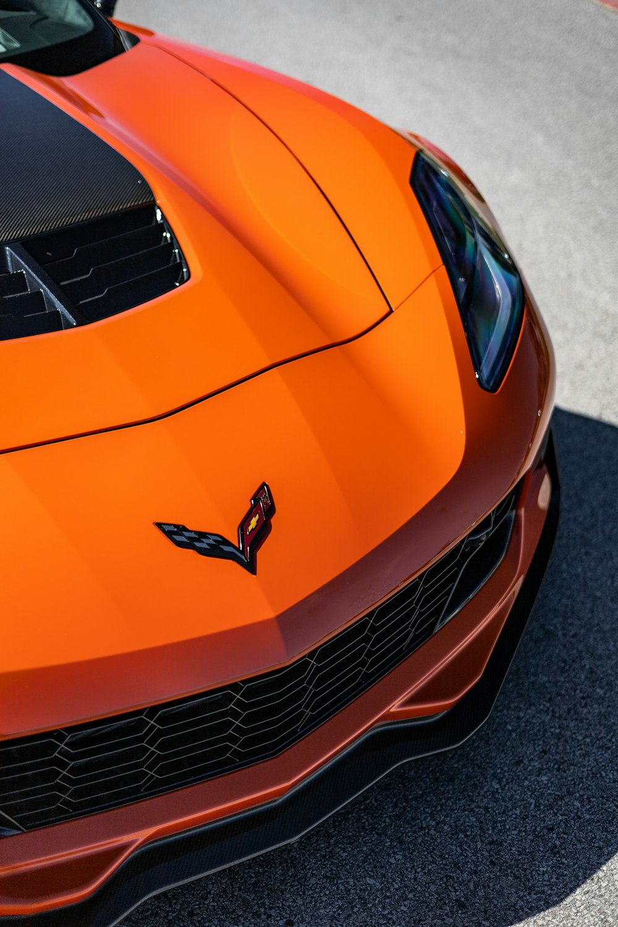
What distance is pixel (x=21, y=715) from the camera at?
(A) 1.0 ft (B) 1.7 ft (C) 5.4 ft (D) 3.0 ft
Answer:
C
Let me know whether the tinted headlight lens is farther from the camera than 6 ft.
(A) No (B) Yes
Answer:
B
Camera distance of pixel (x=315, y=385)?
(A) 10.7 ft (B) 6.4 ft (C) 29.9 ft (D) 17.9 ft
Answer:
B
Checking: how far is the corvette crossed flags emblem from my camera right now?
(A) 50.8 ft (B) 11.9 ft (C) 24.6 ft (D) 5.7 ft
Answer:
D
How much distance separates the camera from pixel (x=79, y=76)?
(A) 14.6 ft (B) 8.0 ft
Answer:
B
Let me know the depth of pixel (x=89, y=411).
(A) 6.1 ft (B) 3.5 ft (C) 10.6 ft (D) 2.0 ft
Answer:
A
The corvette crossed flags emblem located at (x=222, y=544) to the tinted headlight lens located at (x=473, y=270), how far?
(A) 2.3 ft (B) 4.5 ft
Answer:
A
